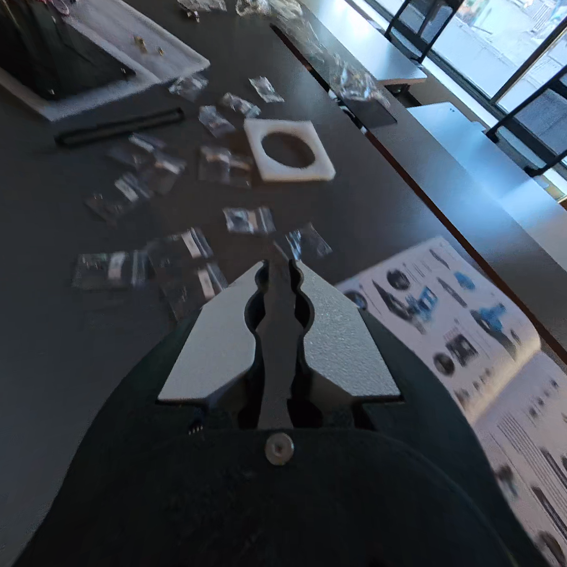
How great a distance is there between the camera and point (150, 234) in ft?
0.870

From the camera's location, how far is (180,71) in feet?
1.301

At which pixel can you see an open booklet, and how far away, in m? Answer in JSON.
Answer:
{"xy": [454, 322], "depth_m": 0.304}

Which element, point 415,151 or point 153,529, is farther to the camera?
point 415,151

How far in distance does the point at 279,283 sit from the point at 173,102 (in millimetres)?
333

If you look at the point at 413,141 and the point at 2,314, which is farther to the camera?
the point at 413,141

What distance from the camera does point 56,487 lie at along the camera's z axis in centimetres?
16.8

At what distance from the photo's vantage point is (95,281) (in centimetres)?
23.1

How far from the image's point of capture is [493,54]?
2.404 m

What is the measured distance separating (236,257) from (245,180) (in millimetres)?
124

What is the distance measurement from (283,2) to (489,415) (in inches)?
36.65

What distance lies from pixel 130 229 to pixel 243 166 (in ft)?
0.574

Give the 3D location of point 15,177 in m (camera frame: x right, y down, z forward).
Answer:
(-0.289, -0.115, 0.257)

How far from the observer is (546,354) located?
0.324 meters

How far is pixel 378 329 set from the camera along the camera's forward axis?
8.6 centimetres

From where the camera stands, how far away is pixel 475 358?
284mm

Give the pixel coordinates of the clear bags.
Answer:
[248,219]

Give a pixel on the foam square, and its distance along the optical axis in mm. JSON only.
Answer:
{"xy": [288, 150], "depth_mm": 382}

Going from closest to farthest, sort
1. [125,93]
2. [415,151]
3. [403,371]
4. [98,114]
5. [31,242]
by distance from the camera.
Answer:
[403,371], [31,242], [98,114], [125,93], [415,151]

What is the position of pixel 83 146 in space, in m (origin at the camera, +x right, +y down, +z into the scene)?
(-0.246, -0.168, 0.292)
